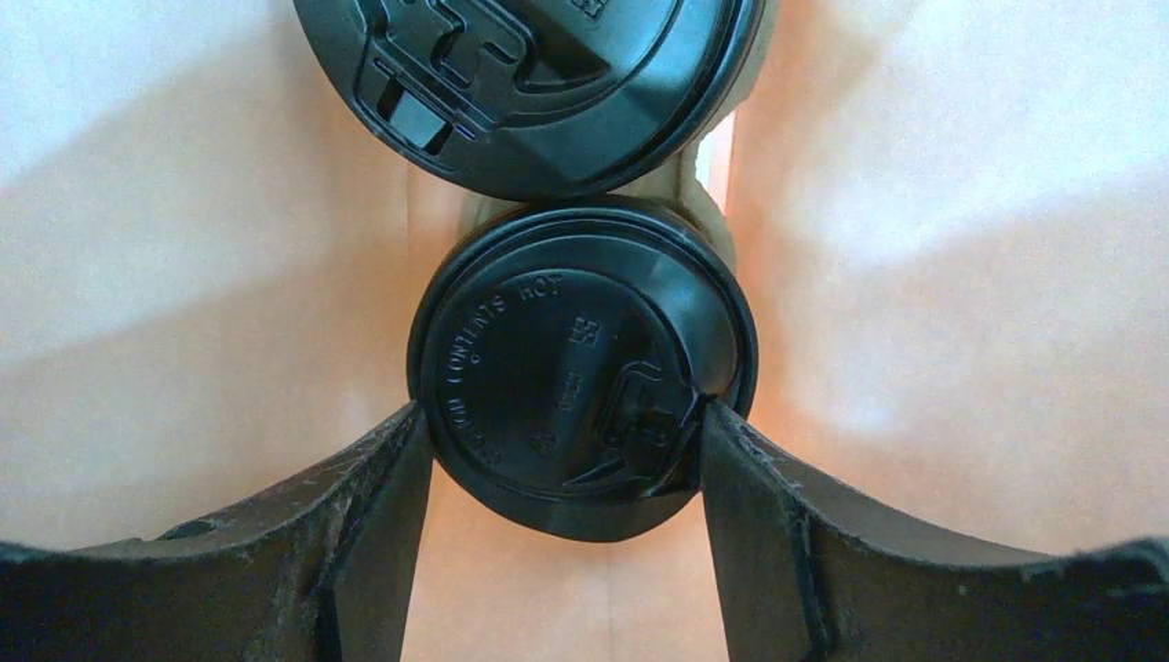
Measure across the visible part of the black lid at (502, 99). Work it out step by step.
Real size ≈ 7.6 cm
Edge pixels: (345, 99), (721, 99)
Size in pixels = 721 - 345 = 376 px
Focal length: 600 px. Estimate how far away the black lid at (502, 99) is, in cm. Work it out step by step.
Distance = focal length · real size / size in pixels = 600 · 7.6 / 376 = 12.1 cm
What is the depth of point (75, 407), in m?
0.22
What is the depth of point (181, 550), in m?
0.06
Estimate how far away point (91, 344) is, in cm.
21.8
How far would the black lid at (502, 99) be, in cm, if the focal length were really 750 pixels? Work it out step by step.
Distance = focal length · real size / size in pixels = 750 · 7.6 / 376 = 15.2 cm
